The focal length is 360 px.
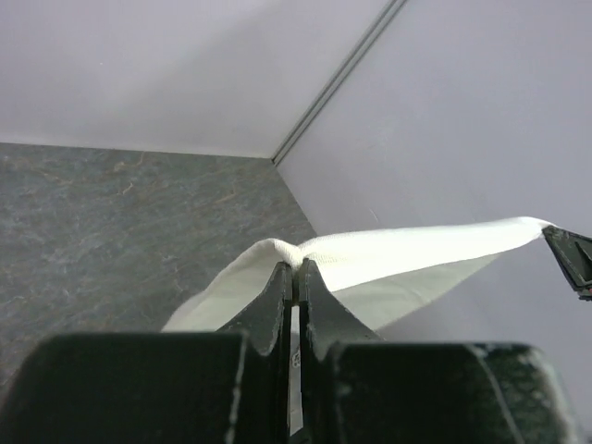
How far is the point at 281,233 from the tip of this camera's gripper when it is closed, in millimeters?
837

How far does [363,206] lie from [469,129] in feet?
1.081

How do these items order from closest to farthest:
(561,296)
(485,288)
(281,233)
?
(561,296), (485,288), (281,233)

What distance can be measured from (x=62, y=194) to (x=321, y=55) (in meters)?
0.676

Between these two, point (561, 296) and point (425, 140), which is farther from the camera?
point (425, 140)

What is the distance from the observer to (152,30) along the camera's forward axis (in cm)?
65.3

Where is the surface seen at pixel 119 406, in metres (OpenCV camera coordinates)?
(-0.016, 0.016, 0.031)

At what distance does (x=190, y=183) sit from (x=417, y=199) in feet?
1.862

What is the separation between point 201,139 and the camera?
959 mm

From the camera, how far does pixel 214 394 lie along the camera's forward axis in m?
0.032

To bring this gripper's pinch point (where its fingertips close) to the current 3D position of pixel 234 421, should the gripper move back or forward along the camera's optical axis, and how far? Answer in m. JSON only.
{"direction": "back", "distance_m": 0.113}

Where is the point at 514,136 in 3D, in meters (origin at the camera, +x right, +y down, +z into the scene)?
(0.450, -0.184, 0.758)

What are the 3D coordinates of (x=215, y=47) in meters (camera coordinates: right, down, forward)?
(-0.180, -0.367, 0.750)

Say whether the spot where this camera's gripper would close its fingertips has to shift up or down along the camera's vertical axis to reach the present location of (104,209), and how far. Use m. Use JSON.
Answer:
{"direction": "up", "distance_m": 0.047}

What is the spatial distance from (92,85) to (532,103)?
870 mm

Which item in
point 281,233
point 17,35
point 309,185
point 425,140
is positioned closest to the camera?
point 17,35

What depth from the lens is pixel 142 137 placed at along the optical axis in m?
0.851

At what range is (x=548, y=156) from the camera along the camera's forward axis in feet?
2.365

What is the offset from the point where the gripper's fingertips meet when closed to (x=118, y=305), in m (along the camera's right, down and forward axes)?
(-0.309, 0.121, 0.464)

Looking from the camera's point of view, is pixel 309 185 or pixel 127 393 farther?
pixel 309 185

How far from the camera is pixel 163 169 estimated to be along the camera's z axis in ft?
2.846

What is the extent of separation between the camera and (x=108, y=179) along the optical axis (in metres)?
0.758

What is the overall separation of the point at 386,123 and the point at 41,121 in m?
0.771

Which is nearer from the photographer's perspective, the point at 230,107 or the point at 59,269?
the point at 59,269

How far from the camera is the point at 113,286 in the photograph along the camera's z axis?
2.064ft

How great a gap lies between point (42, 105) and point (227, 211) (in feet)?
1.402

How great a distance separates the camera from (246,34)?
0.762 m
